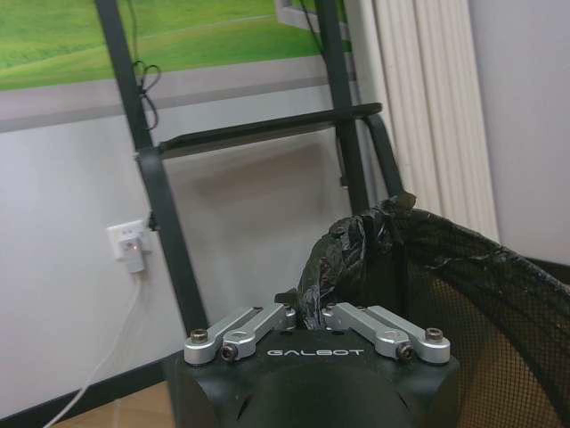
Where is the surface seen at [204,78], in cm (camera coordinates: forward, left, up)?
(90.3, 21.1, 36.5)

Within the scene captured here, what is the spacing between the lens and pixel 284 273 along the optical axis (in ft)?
3.426

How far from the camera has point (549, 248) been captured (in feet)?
3.379

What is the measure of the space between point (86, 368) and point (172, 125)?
647 millimetres

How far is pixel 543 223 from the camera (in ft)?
3.356

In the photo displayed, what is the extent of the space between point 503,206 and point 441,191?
0.257 meters

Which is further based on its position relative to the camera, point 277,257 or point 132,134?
point 277,257

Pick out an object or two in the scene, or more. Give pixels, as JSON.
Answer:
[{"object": "crinkled black liner", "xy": [343, 259]}]

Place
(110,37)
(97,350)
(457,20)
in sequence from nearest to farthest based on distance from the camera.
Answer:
(110,37) → (97,350) → (457,20)

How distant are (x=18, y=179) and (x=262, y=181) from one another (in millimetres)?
572

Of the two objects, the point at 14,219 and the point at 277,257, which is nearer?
the point at 14,219

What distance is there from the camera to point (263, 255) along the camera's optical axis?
1014 mm

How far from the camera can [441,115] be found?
1.009 m

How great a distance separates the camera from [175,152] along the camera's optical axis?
0.699m

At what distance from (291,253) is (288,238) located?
48 mm

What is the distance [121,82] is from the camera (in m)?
0.708

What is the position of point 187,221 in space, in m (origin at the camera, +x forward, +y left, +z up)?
(0.925, 0.260, -0.004)

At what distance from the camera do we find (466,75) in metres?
1.027
